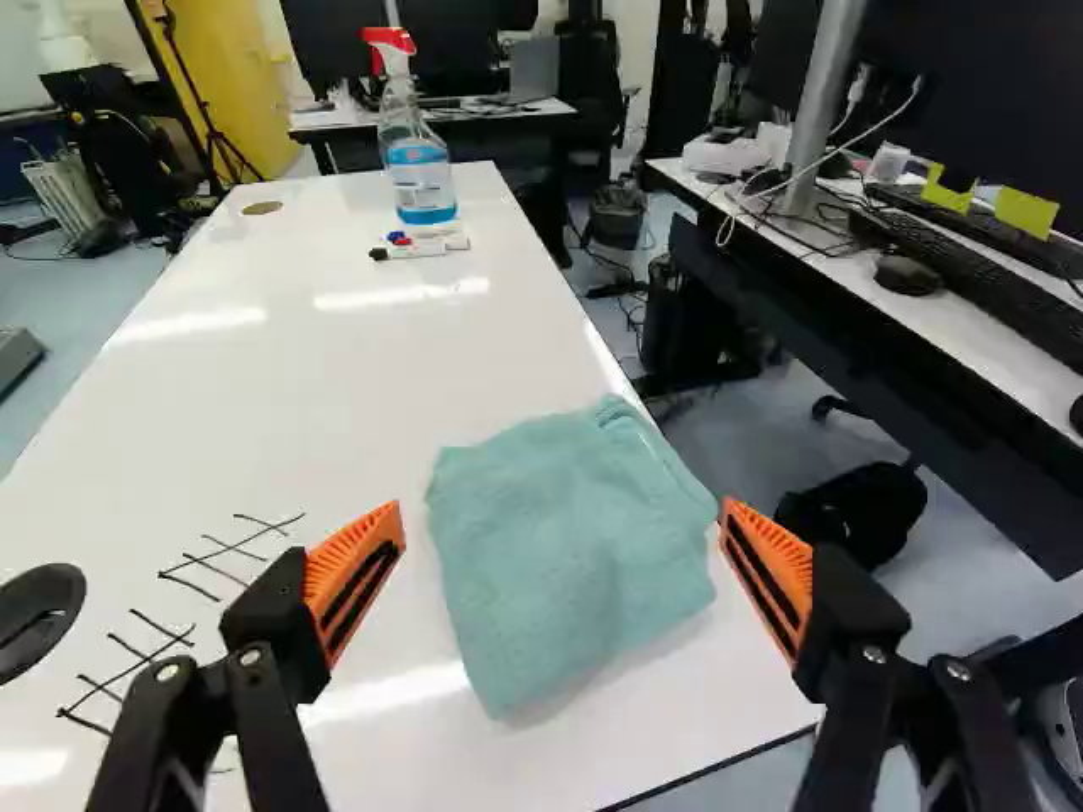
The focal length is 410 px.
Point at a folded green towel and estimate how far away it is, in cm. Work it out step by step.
Pixel: (567, 550)
Edge pixels: (535, 419), (615, 660)
Apparent span = √((615 - 535)² + (660 - 419)²) = 254 px
Actual span ≈ 17.1 cm
Distance = focal length · actual span / apparent span = 410 · 17.1 / 254 = 27.6 cm
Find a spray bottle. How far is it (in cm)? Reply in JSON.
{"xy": [418, 144], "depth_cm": 66.5}
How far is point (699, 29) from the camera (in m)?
2.847
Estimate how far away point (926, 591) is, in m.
1.054
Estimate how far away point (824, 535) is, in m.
0.949
